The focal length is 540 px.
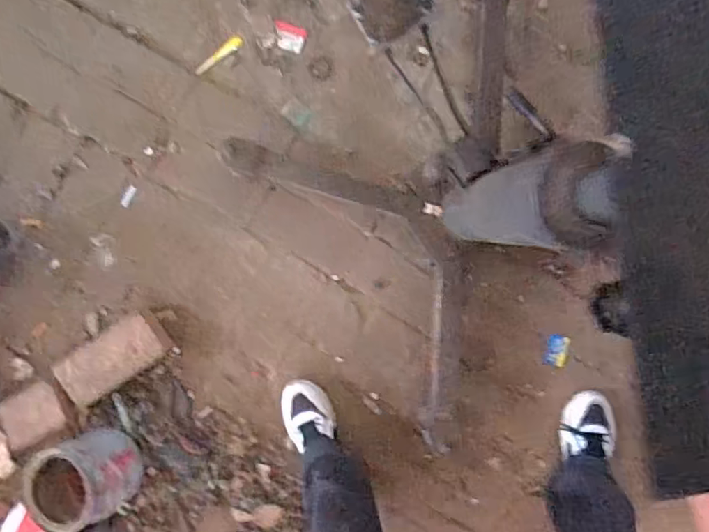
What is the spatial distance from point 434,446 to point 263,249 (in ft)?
1.755

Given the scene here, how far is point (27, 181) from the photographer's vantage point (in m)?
1.167

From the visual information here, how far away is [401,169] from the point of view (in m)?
1.136

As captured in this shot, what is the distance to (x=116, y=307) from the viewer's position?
117.5 cm

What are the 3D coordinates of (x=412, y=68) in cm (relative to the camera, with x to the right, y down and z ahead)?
(11.9, -40.6, 112.0)

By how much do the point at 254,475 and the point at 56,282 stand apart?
0.599m

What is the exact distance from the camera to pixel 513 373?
3.920 ft

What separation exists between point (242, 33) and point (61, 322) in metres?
0.732

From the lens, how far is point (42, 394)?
1181mm

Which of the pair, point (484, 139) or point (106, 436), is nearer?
point (484, 139)

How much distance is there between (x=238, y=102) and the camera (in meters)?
1.144

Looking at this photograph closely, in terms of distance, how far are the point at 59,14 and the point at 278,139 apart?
528 millimetres

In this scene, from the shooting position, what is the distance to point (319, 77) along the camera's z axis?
1128 mm

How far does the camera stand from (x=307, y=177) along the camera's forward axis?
1.142 m

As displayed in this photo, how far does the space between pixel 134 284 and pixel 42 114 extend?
40.4 centimetres

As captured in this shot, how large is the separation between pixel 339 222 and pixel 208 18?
50.4 cm

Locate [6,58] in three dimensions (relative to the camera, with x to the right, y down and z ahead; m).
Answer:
(-0.732, -0.436, 1.143)

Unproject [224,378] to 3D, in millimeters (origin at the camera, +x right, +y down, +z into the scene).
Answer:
(-284, 245, 1186)

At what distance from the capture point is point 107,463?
3.600 feet
